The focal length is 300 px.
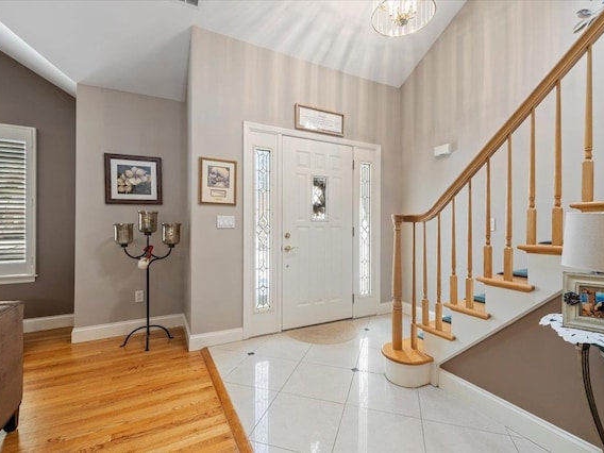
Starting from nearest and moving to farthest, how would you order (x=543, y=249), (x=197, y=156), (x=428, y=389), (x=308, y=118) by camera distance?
(x=543, y=249), (x=428, y=389), (x=197, y=156), (x=308, y=118)

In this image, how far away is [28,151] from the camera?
3249mm

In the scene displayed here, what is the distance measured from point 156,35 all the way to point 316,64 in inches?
63.4

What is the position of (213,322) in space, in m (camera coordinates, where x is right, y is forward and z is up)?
(-0.85, 2.87, -0.92)

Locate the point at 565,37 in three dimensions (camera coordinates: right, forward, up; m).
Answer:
(2.18, 2.41, 1.56)

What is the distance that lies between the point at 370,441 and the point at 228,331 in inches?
67.7

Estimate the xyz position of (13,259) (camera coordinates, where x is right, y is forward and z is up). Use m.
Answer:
(-3.04, 3.21, -0.35)

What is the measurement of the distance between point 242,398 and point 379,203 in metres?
2.64

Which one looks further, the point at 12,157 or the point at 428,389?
the point at 12,157

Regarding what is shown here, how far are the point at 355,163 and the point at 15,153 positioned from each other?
3703 millimetres

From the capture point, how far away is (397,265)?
89.9 inches

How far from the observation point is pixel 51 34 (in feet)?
8.75

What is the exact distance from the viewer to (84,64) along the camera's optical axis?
2.89 metres

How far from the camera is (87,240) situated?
309 cm

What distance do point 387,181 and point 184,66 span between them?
267 centimetres

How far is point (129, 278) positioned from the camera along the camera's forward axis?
3270 mm

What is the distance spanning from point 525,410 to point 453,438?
438 mm

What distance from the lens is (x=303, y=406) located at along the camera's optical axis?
76.2 inches

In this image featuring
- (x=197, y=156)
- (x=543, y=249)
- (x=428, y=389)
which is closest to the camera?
(x=543, y=249)

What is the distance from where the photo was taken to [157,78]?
3.18 meters

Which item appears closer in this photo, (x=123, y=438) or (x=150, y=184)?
(x=123, y=438)

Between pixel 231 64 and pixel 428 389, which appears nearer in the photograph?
pixel 428 389

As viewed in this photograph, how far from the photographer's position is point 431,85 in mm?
3540
